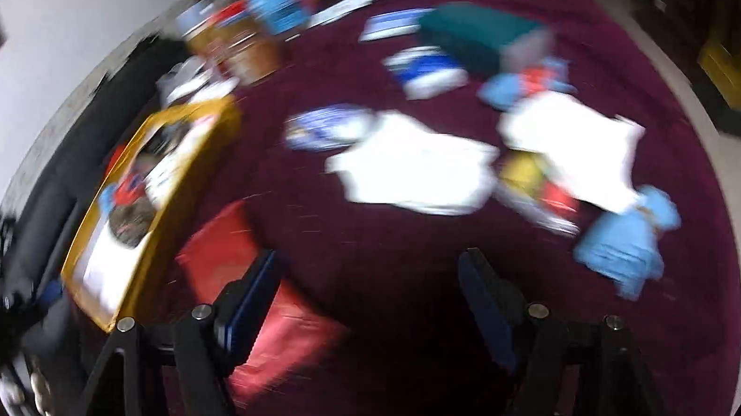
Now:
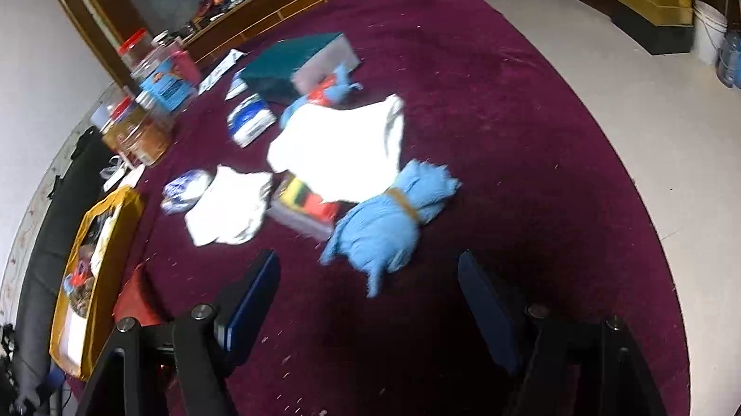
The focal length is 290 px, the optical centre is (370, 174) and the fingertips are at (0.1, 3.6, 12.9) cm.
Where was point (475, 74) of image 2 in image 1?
[652, 119]
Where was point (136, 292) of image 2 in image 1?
[235, 236]
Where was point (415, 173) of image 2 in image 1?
[661, 201]
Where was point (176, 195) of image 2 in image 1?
[316, 130]
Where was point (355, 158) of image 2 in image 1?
[603, 166]
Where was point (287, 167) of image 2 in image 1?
[543, 150]
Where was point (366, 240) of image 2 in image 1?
[641, 251]
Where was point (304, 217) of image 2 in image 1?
[541, 206]
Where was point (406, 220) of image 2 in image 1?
[655, 241]
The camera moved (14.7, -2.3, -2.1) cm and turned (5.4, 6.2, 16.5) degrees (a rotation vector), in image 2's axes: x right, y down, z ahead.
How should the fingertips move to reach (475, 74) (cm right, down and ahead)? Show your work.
Same point in image 1: (652, 119)
Lens distortion: too large to triangulate
Estimated depth ≈ 24.0 cm
Right of the camera ≈ 9.6 cm
Down from the camera ≈ -9.0 cm
From the fingertips = (right, down, depth) - fingertips = (9.6, -9.0, 24.0) - (0.1, 3.6, 12.9) = (9.5, -12.6, 11.1) cm
Between the fingers? no
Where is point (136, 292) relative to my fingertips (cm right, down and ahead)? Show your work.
Same point in image 1: (235, 236)
Lens distortion: too large to triangulate
Estimated depth ≈ 20.2 cm
Right of the camera ≈ -23.7 cm
Down from the camera ≈ 12.1 cm
From the fingertips = (right, down, depth) - fingertips = (-23.7, 12.1, 20.2) - (0.1, 3.6, 12.9) = (-23.8, 8.5, 7.3) cm
Between the fingers? no
